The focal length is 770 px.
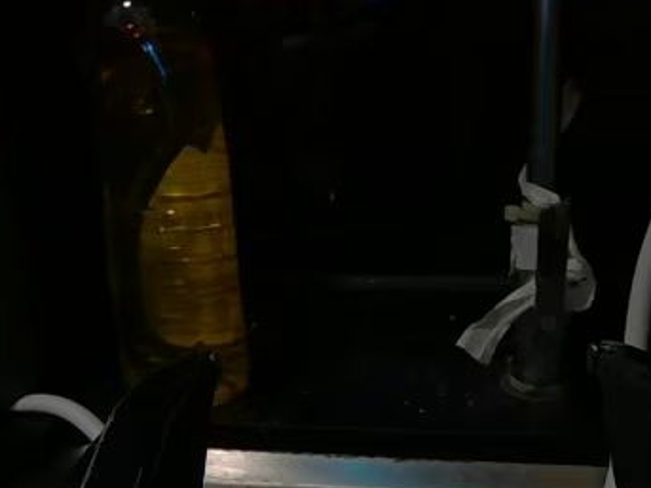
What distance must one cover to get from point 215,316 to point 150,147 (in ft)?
0.333

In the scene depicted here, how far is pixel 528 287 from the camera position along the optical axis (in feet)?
1.221

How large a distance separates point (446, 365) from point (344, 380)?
6.3 cm

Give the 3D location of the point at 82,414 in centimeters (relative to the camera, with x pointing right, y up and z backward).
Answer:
(-13.3, -9.4, -41.9)

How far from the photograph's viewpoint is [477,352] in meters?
0.372

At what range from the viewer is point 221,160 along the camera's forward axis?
41.1 centimetres

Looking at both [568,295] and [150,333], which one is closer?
[568,295]

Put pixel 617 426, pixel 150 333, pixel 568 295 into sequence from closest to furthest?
1. pixel 617 426
2. pixel 568 295
3. pixel 150 333

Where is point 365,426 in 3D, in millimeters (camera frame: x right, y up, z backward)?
(22, -99, -414)

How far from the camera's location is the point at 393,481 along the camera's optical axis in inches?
15.34

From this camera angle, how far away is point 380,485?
389mm

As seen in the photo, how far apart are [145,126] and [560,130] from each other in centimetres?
21.6

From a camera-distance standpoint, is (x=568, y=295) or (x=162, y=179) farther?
(x=162, y=179)

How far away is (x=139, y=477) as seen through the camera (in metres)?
0.075

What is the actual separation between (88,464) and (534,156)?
33.9cm

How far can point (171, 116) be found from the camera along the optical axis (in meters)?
0.404

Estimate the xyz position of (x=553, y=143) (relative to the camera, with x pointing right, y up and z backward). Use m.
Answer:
(0.114, 0.051, -0.378)

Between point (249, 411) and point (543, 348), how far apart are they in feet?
0.559

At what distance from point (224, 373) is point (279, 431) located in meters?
0.051

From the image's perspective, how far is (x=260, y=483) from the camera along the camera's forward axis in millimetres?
398

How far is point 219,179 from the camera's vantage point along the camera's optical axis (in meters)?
0.414

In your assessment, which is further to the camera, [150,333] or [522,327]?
[150,333]

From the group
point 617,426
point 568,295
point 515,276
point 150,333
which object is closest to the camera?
point 617,426
